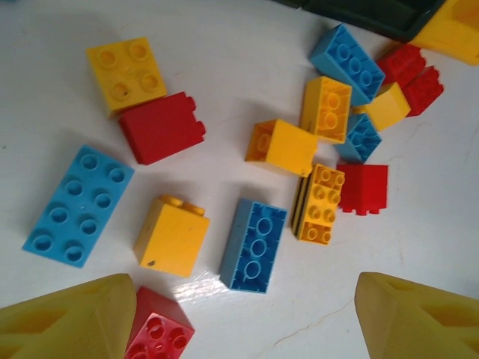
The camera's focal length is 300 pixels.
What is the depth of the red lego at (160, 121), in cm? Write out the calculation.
Physical size: about 3.2 cm
Endpoints: (152, 101), (174, 153)
Size in the image = sqrt((174 - 152)^2 + (153 - 101)^2) = 56 px
Distance = focal length * physical size / size in the image = 300 * 3.2 / 56 = 17.1 cm
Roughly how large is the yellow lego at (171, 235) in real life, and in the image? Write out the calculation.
Physical size: about 4.7 cm
Endpoints: (158, 270), (184, 202)
Size in the image = sqrt((184 - 158)^2 + (270 - 202)^2) = 73 px
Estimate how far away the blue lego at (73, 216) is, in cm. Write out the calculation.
Physical size: about 6.2 cm
Endpoints: (51, 258), (107, 156)
Size in the image = sqrt((107 - 51)^2 + (258 - 156)^2) = 116 px
Distance = focal length * physical size / size in the image = 300 * 6.2 / 116 = 16.0 cm
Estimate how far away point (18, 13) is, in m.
0.160
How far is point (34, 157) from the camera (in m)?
0.167
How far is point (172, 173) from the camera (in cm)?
20.4
